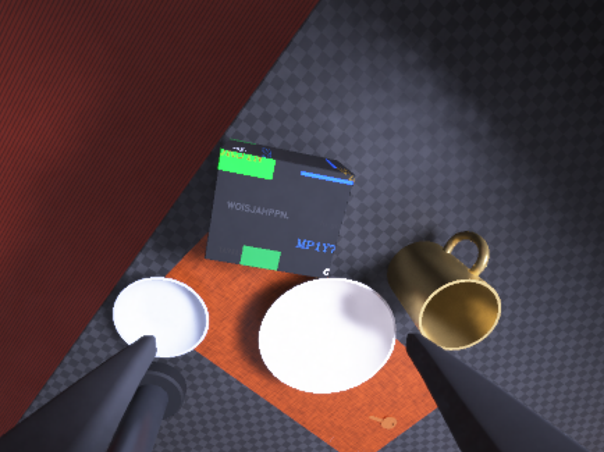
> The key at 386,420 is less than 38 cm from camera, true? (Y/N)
N.
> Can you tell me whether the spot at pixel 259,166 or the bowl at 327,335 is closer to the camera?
The spot at pixel 259,166 is closer.
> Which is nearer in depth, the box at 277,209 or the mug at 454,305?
The nearer one is the box.
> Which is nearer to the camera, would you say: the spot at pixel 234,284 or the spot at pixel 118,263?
The spot at pixel 234,284 is nearer.
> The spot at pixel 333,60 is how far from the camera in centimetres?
Maybe 36.0 cm.
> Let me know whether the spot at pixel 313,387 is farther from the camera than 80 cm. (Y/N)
N.
